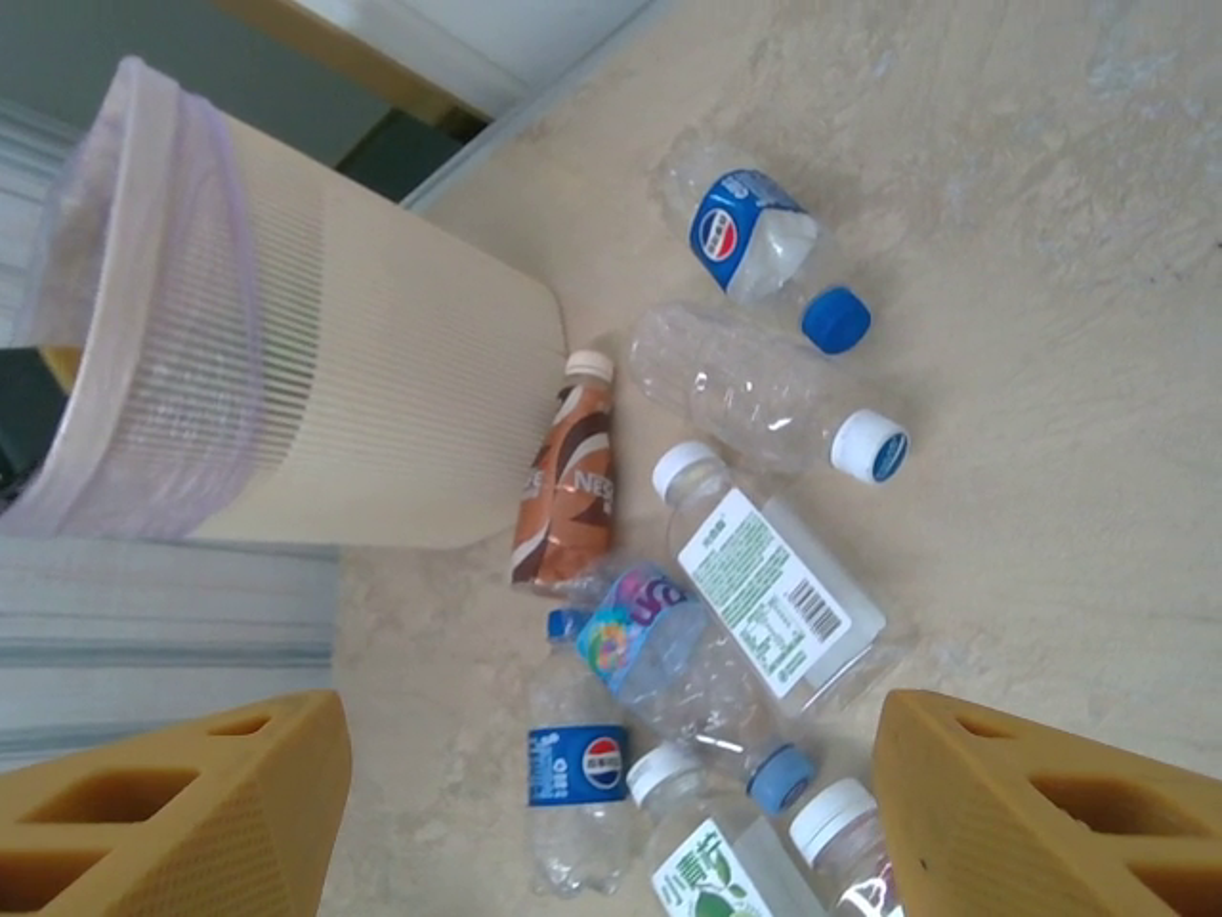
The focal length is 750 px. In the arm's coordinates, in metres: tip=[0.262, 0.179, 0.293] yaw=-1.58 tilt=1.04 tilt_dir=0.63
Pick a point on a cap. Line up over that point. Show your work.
Cap: at (871, 444)
Going straight down, the gripper lands at: (1150, 702)
Error right in the image: about -0.077 m
Error up in the image: about 0.108 m
Image right, in the arm's axes = (cos(yaw), sin(yaw)) = (cos(-1.58), sin(-1.58)) = (-0.009, -1.000)
Image up, in the arm's axes = (-sin(yaw), cos(yaw)) = (1.000, -0.009)
Move = error right * image right + error up * image up = -0.077 * (-0.009, -1.000) + 0.108 * (1.000, -0.009) = (0.109, 0.076) m
Goal = tip + move = (0.262, 0.179) + (0.109, 0.076) = (0.371, 0.255) m
Length of the move = sqrt(0.109^2 + 0.076^2) = 0.133 m
Lined up to begin with (within 0.02 m)? 0.133 >= 0.02, so no
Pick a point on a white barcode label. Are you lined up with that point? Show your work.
White barcode label: at (760, 591)
Going straight down, the gripper lands at: (1150, 702)
Error right in the image: about -0.142 m
Error up in the image: about 0.050 m
Image right, in the arm's axes = (cos(yaw), sin(yaw)) = (cos(-1.58), sin(-1.58)) = (-0.009, -1.000)
Image up, in the arm's axes = (-sin(yaw), cos(yaw)) = (1.000, -0.009)
Move = error right * image right + error up * image up = -0.142 * (-0.009, -1.000) + 0.050 * (1.000, -0.009) = (0.051, 0.142) m
Goal = tip + move = (0.262, 0.179) + (0.051, 0.142) = (0.313, 0.321) m
Length of the move = sqrt(0.051^2 + 0.142^2) = 0.151 m
Lined up (within 0.02 m)? 0.151 >= 0.02, so no
